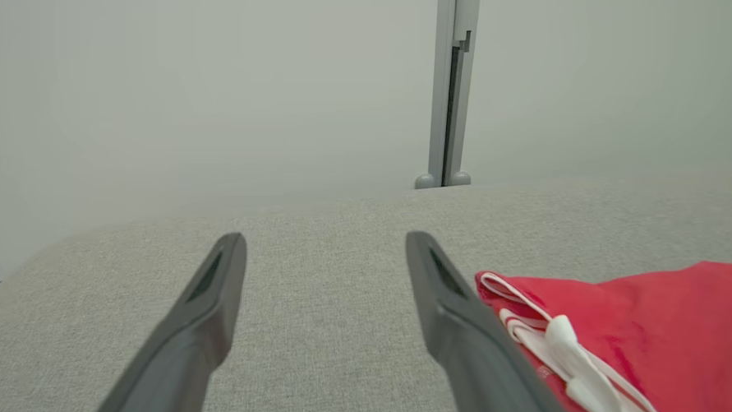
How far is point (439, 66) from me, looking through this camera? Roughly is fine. 74 centimetres
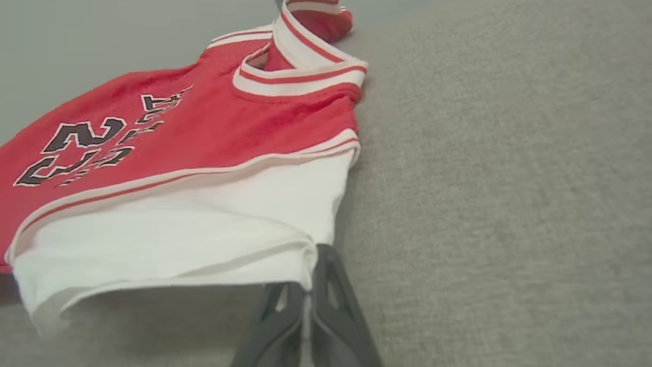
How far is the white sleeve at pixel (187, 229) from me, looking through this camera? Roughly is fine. 14 centimetres
